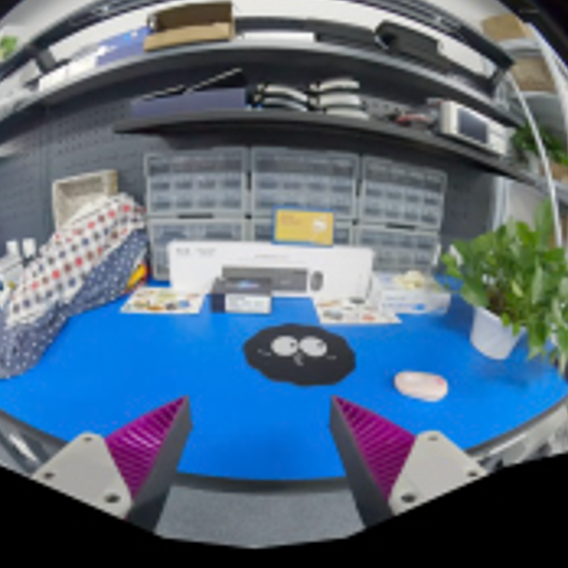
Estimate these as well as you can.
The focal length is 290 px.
I want the depth gap: how far behind the spot at pixel x=115, y=318 is the spot at pixel x=334, y=266?
Answer: 12.9 cm
need distance the spot at pixel x=347, y=138 to the spot at pixel x=115, y=318
Answer: 84.8 cm
How long would a straight line from the spot at pixel x=47, y=171 to the spot at pixel x=158, y=66 be?
Answer: 63.0 cm
What is the depth value of the spot at pixel x=47, y=171?
Answer: 77.4 cm
What's the depth to the spot at pixel x=347, y=138?
Answer: 81.1 cm
